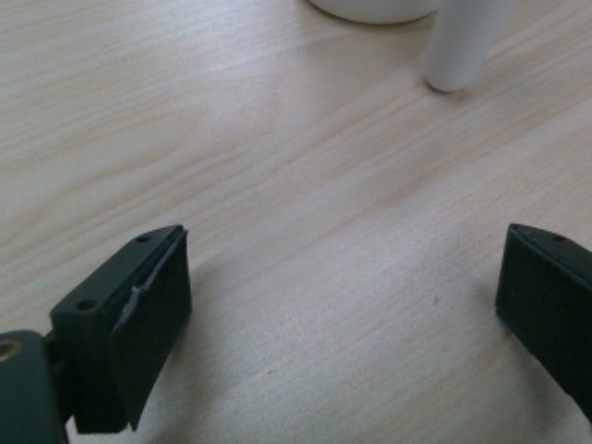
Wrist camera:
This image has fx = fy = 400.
Q1. Who is nearer to the camera, the spot at column 117, row 365 or the spot at column 359, row 180?
A1. the spot at column 117, row 365

Q2. Quick one: depth of the spot at pixel column 463, row 45?
A2. about 4.7 inches

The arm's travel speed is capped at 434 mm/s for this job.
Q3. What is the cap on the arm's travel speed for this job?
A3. The arm's travel speed is capped at 434 mm/s.

Q4. What's the straight distance from the spot at column 398, row 319 over to the spot at pixel column 463, row 45?
A4. about 3.3 inches

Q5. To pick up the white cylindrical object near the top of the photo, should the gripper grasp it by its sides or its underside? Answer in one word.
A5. Sides

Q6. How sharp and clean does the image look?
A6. The image looks somewhat soft and grainy.

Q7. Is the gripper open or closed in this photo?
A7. The gripper is open, with its two jaws spread wide apart.

